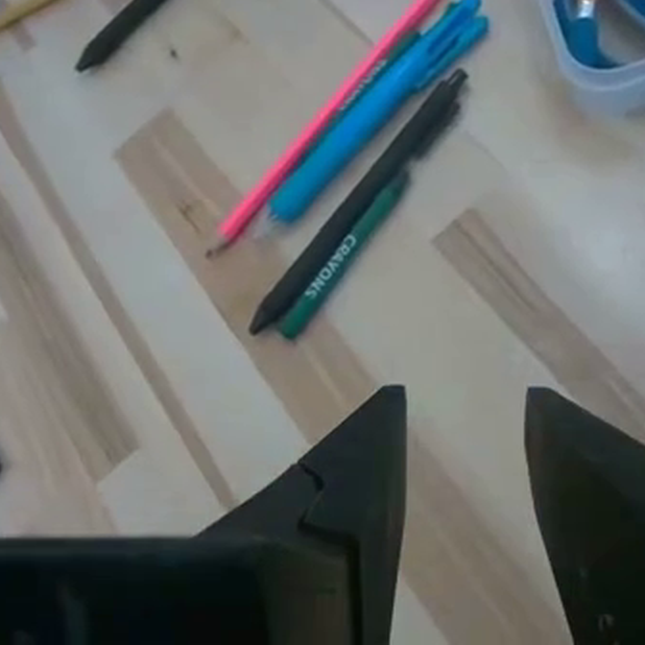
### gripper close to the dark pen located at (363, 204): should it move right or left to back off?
Right

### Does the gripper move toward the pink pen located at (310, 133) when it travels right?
No

